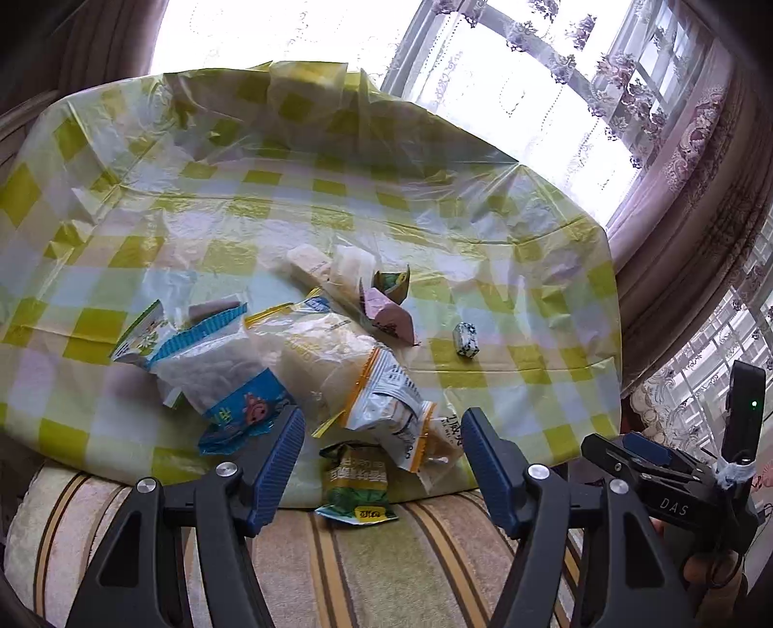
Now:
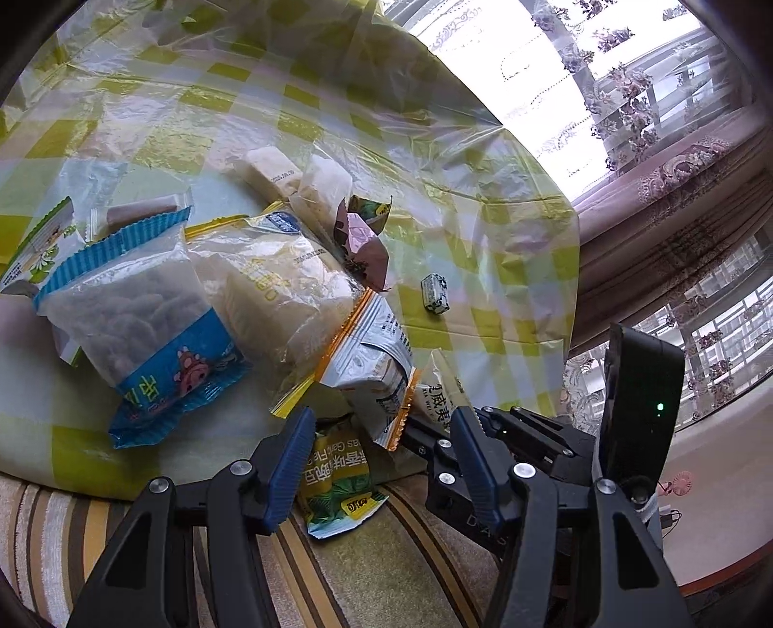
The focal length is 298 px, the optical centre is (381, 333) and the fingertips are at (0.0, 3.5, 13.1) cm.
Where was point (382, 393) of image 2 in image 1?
[395, 428]
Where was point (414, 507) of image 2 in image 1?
[439, 521]
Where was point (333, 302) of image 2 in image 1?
[354, 357]
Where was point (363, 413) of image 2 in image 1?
[386, 445]
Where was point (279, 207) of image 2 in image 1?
[315, 293]
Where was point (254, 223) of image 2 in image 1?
[296, 308]
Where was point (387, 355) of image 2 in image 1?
[394, 398]
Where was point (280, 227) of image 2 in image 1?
[315, 308]
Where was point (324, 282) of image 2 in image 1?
[347, 344]
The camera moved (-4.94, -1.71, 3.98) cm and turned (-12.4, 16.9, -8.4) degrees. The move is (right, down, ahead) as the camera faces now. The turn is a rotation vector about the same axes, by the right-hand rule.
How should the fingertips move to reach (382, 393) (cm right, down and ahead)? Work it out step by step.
Same point in image 1: (395, 428)
Lens distortion: small
Without the rotation = (395, 428) rotated by (12.4, -16.9, 8.4) degrees = (297, 357)
Disparity in x = 297 - 382 = -85 px
Pixels from centre = 297 - 381 = -84 px
Depth = (focal length * move right - pixels from centre * move ahead) / disparity = (298 * (-4.94) - (-84) * 3.98) / (-85) = (-1472.12 - (-334.32)) / (-85) = -1137.8 / (-85) = 13.4 cm
Right of the camera = (x - centre x) * depth / focal length = (382 - 381) * 13.4 / 298 = 0.0 cm
Down from the camera = (y - centre y) * depth / focal length = (393 - 333) * 13.4 / 298 = 2.7 cm
Offset = (right, down, depth) - fingertips = (0.0, 2.7, 13.4) - (0.0, 3.5, 13.1) = (0.0, -0.8, 0.3) cm
Would closing now pinch that exact spot? maybe
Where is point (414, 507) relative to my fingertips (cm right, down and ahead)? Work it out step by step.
Same point in image 1: (439, 521)
Lens distortion: large, but it has little effect on this depth
Without the rotation = (439, 521) rotated by (12.4, -16.9, 8.4) degrees = (328, 440)
Disparity in x = 328 - 414 = -86 px
Pixels from centre = 328 - 381 = -53 px
Depth = (focal length * move right - pixels from centre * move ahead) / disparity = (298 * (-4.94) - (-53) * 3.98) / (-86) = (-1472.12 - (-210.94)) / (-86) = -1261.18 / (-86) = 14.7 cm
Right of the camera: about 1.9 cm
Down from the camera: about 9.8 cm
Offset = (right, down, depth) - fingertips = (1.9, 9.8, 14.7) - (0.0, 3.5, 13.1) = (1.9, 6.3, 1.6) cm
Would closing now pinch that exact spot? no
